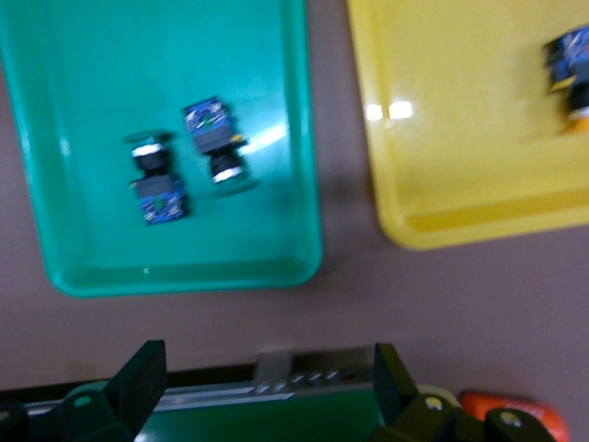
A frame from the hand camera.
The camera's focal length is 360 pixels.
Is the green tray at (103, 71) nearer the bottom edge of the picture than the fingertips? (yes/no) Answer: No
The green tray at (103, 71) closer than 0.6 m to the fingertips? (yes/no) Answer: Yes
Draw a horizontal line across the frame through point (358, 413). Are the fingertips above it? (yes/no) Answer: Yes
